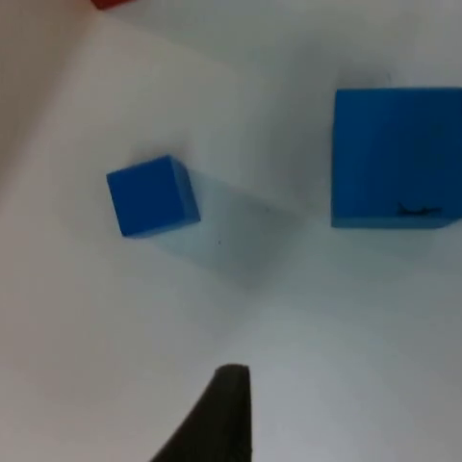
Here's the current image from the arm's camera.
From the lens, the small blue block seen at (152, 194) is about 9.7 inches away.
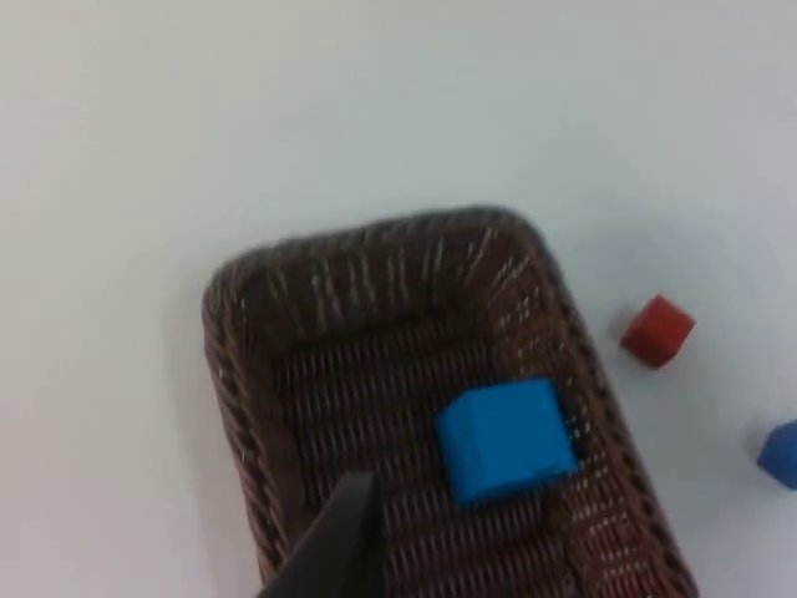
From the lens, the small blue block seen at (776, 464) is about 18.4 inches away.
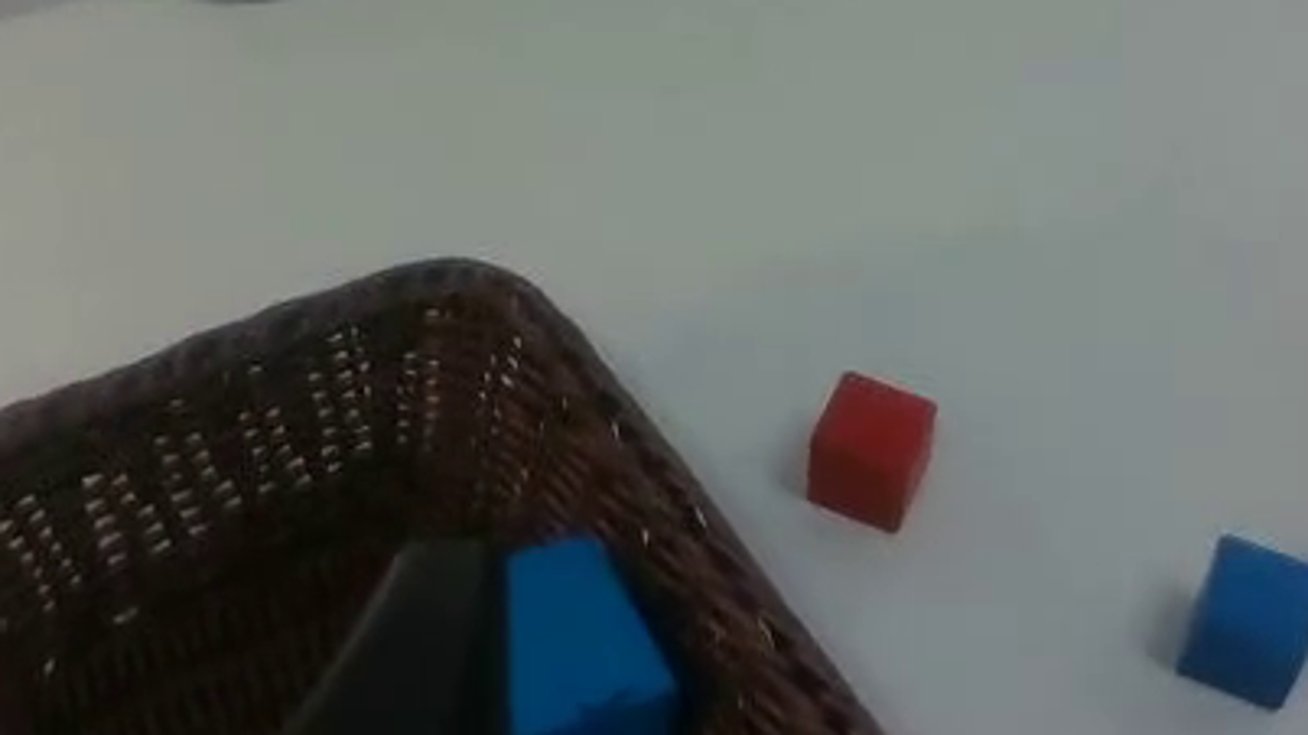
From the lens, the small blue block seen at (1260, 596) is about 20.6 inches away.
